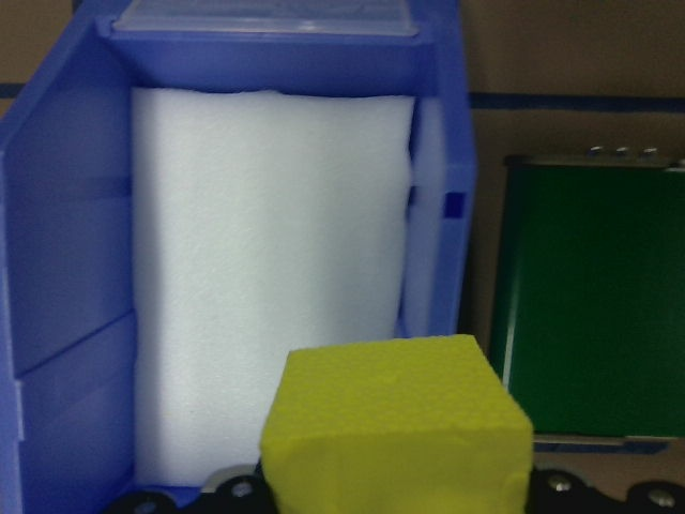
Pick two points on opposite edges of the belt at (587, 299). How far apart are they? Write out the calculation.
True span ≈ 15.8 cm
Edges: (587, 155), (587, 435)
Span in the image = 435 − 155 = 280 px
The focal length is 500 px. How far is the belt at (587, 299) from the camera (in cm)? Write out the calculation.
Distance = focal length × true span / span in the image = 500 × 15.8 / 280 = 28.2 cm
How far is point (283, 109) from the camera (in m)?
0.296
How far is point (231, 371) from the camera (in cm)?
32.3
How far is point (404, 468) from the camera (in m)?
0.109
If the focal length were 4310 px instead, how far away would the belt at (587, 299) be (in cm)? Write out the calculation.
Distance = focal length × true span / span in the image = 4310 × 15.8 / 280 = 243.2 cm
